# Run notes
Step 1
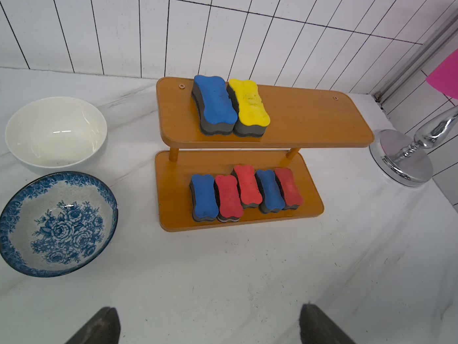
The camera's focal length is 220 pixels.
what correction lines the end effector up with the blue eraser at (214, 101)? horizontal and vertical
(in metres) right 0.012 meters / up 0.058 meters
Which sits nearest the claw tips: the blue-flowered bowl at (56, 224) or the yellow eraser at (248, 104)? the yellow eraser
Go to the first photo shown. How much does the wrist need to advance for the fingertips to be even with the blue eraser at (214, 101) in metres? 0.187 meters
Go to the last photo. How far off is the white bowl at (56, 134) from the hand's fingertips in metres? 0.352 meters
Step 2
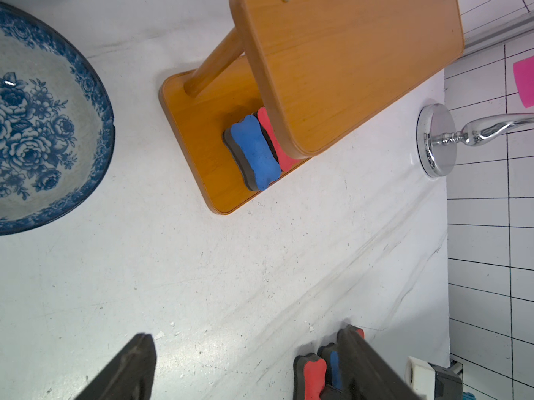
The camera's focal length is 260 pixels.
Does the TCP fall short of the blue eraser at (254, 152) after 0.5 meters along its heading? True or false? false
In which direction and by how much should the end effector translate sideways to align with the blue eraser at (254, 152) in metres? right 0.016 meters
